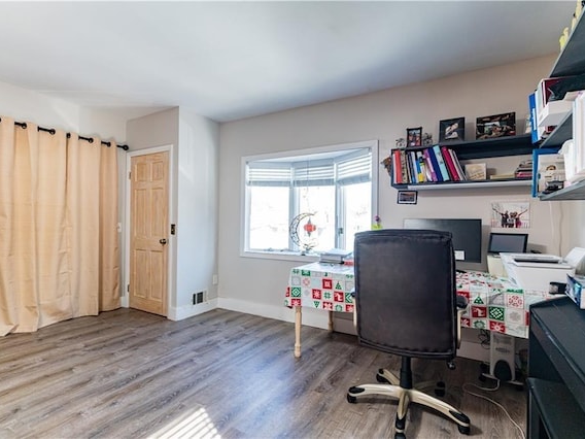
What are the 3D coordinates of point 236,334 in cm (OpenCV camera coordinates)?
(-58, 118, 312)

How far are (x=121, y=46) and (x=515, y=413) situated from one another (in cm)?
367

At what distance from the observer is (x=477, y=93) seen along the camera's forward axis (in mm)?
2727

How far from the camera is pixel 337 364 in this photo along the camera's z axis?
2.53m

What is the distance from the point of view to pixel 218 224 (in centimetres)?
414

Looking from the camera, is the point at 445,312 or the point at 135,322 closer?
the point at 445,312

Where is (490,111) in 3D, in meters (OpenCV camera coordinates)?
(1.66, -0.91, 2.67)

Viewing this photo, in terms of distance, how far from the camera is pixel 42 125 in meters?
3.21

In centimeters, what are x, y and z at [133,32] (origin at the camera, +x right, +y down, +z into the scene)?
(-113, -132, 211)

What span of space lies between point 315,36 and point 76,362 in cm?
312

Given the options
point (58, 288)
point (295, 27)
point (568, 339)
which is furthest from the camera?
point (58, 288)

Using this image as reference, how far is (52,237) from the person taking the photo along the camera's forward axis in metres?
3.22

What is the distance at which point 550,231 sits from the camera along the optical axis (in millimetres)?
2466

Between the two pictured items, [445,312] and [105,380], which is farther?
[105,380]

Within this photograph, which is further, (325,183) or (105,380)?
(325,183)

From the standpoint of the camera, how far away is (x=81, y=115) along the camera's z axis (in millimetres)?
3555

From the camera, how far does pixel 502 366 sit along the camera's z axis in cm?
227

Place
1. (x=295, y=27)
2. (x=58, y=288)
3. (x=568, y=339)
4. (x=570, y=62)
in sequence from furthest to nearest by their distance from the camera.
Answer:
(x=58, y=288) > (x=295, y=27) > (x=570, y=62) > (x=568, y=339)

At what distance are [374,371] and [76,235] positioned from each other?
346 centimetres

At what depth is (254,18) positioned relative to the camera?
1.98m

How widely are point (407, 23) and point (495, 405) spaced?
8.34 ft

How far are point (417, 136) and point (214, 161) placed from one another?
2.52m

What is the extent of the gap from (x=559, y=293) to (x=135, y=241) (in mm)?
4154
